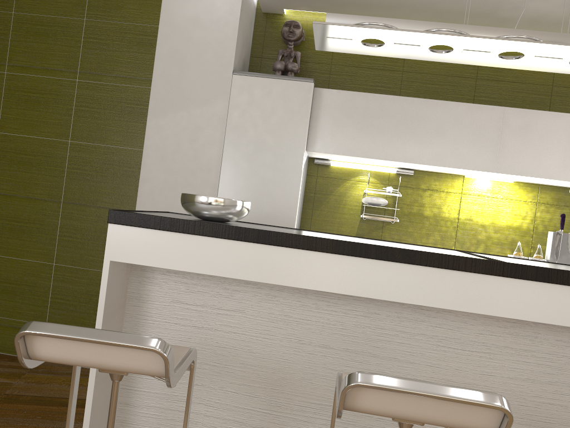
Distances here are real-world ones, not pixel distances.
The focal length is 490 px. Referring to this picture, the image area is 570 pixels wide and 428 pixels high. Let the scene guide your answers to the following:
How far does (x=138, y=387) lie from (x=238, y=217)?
33.0 inches

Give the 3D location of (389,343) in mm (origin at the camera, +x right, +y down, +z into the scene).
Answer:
(422, 523, 1995)

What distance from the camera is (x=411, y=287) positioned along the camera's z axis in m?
1.79

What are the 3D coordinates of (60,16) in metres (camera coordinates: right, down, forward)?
(-1.52, -1.34, 3.35)

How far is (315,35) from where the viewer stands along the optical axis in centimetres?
214

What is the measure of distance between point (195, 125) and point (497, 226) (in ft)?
7.27

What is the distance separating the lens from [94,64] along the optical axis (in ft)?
10.9

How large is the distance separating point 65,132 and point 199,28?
1.14m

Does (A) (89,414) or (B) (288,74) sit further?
(B) (288,74)

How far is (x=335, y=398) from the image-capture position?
5.11ft

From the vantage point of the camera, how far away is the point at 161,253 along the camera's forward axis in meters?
1.88

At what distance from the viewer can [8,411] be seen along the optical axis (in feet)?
8.41

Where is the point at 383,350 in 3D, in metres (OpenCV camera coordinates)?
(0.40, 0.55, 2.00)

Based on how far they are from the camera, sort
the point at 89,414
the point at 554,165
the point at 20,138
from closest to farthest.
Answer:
the point at 89,414 → the point at 554,165 → the point at 20,138

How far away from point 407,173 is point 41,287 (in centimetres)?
266

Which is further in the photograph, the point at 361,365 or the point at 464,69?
the point at 464,69

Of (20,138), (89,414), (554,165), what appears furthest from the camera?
(20,138)

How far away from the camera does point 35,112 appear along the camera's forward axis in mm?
3367

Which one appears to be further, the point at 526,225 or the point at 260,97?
the point at 526,225

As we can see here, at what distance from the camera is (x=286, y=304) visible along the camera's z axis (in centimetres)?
204

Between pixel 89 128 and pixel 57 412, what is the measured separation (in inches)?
70.0

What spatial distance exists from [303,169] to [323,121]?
37 centimetres

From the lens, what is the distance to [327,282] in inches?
71.6
